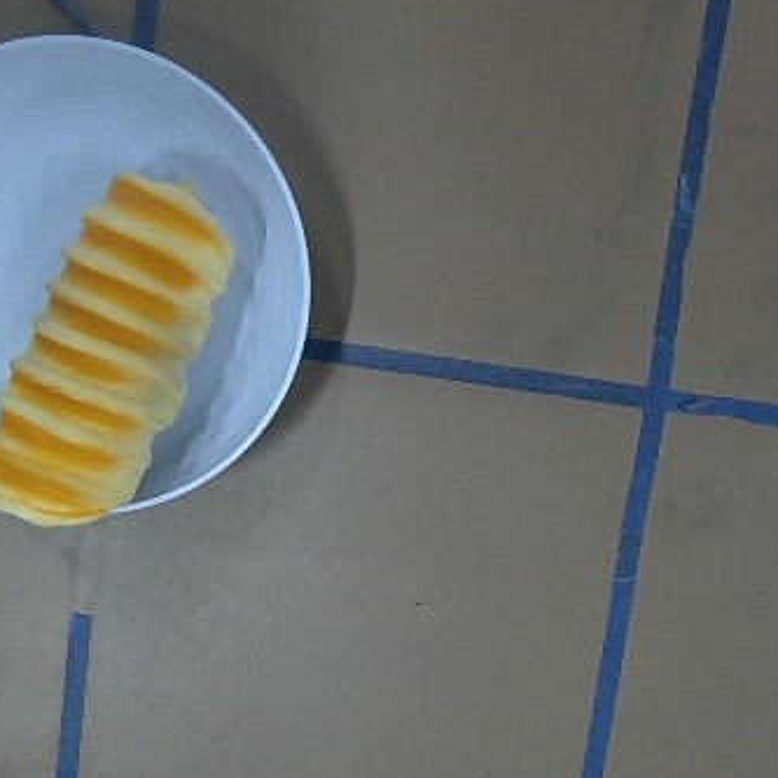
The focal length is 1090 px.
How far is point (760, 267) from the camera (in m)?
0.481
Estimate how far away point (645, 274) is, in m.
0.481
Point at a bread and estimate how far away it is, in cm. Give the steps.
Position in the image: (110, 351)
Edges: (33, 523), (190, 186)
Size in the image = sqrt((190 - 33)**2 + (523 - 186)**2) = 372 px
Physical size ~ 15.2 cm
Distance = focal length * physical size / size in the image = 1090 * 15.2 / 372 = 44.5 cm
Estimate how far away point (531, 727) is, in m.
0.511
